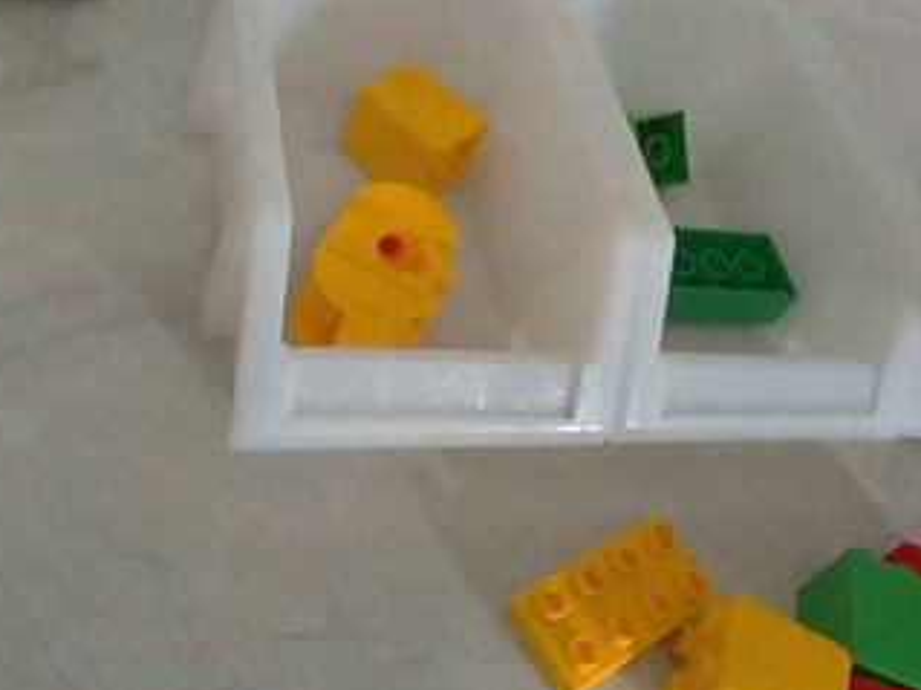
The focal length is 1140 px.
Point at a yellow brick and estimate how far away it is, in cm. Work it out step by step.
Pixel: (596, 613)
Opposite edges: (580, 559), (641, 650)
Apparent size = sqrt((641 - 580)^2 + (650 - 559)^2) = 110 px
Real size: about 3.1 cm
Depth = focal length * real size / apparent size = 1140 * 3.1 / 110 = 32.1 cm
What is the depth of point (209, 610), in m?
0.31
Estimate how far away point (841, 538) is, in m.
0.40
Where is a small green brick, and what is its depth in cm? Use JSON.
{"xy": [873, 604], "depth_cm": 34.6}
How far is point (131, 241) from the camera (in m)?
0.38
